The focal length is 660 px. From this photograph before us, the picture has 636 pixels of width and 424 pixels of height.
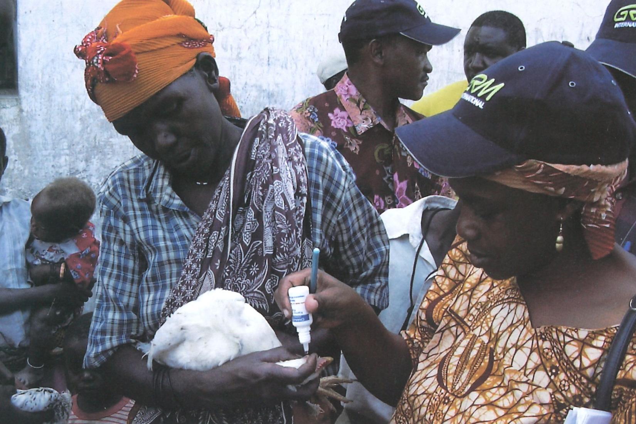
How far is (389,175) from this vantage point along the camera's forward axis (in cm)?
336

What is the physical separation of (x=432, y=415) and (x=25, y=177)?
16.3 ft

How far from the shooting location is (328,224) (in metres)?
2.11

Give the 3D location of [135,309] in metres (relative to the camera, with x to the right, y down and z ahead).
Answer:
(-0.57, 0.30, 2.05)

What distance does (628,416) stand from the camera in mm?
1329

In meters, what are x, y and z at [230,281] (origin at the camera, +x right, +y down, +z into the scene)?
(-0.26, 0.21, 1.99)

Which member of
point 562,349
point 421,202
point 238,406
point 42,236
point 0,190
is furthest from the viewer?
point 0,190

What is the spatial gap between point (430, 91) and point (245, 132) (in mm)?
4328

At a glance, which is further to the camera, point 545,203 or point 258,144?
point 258,144

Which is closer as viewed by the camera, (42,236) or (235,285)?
(235,285)

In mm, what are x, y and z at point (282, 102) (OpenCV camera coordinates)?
(-318, -990, 5922)

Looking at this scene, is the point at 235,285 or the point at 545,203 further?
the point at 235,285

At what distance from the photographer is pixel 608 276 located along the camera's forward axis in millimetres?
1587

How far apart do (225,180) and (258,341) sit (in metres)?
0.52

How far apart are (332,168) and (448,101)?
93.8 inches

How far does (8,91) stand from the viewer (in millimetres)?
5609

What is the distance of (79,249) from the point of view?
12.6ft

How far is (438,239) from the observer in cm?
248

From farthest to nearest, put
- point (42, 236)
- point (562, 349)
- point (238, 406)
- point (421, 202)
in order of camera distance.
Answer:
point (42, 236), point (421, 202), point (238, 406), point (562, 349)

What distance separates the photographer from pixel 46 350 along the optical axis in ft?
12.0

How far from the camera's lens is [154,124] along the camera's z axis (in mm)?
2039

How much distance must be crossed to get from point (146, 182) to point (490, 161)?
111 cm

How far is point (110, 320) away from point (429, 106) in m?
2.90
